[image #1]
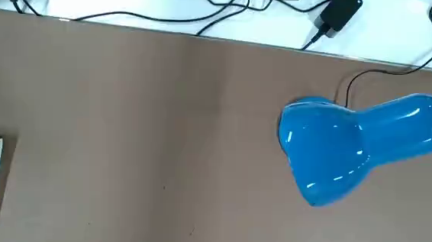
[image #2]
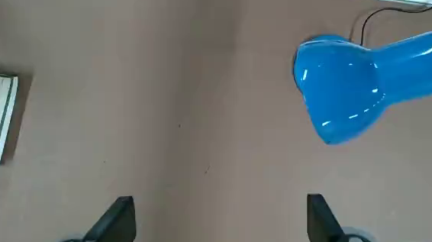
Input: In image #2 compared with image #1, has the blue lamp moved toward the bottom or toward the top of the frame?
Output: toward the top
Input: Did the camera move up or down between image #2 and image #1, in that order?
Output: up
